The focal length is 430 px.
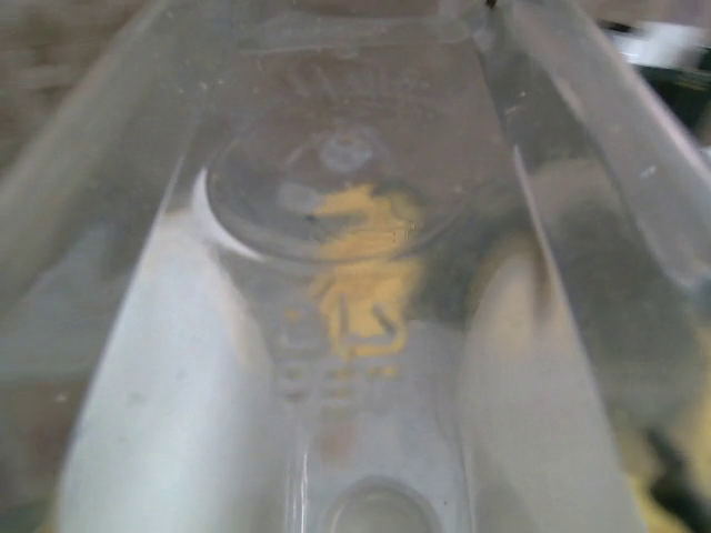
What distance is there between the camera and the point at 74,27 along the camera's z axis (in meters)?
0.529

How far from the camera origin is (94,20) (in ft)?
1.805

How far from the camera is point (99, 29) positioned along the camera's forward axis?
56.1 cm

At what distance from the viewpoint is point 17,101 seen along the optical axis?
0.497 metres

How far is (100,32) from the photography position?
0.565m
